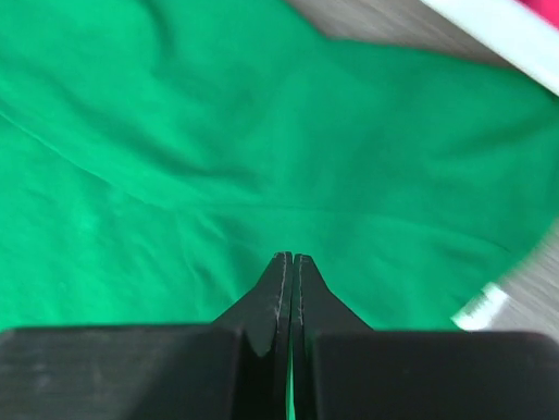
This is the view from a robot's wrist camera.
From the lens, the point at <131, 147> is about 25.1 centimeters away.
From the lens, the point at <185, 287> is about 26.6 centimeters away.
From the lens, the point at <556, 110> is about 21.2 centimeters away.
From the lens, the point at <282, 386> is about 6.3 centimeters away.
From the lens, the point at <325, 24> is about 22.5 centimeters away.
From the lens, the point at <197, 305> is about 26.7 centimeters away.
